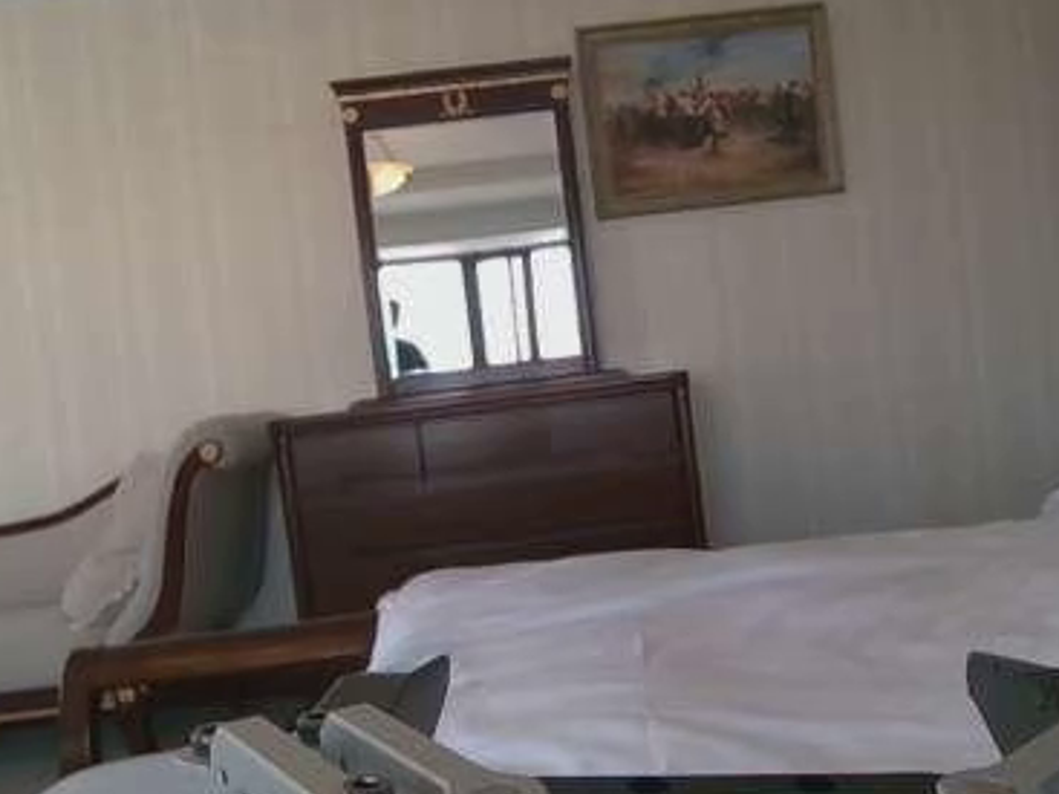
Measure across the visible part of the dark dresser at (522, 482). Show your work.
Physical size ~ 113.4 cm
Edge pixels: (288, 517), (693, 458)
Apparent size = sqrt((693 - 288)**2 + (517 - 458)**2) = 409 px
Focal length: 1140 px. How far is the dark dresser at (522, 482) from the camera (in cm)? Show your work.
Depth = focal length * physical size / apparent size = 1140 * 113.4 / 409 = 316.1 cm
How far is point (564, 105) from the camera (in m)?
3.578
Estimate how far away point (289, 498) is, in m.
3.136
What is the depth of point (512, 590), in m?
1.483
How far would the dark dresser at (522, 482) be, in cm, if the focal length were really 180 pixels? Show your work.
Depth = focal length * physical size / apparent size = 180 * 113.4 / 409 = 49.9 cm
